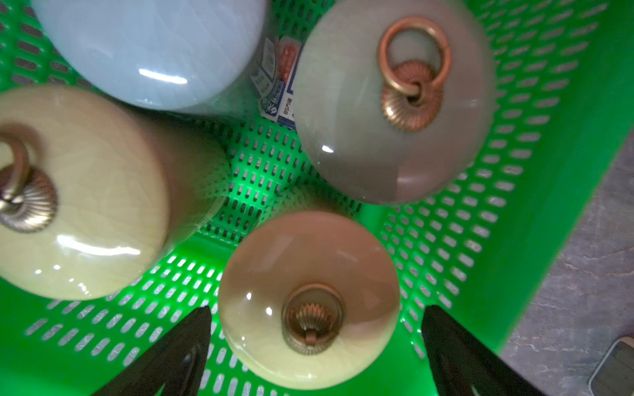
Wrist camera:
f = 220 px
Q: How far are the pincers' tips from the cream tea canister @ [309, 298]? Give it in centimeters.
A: 1.9 cm
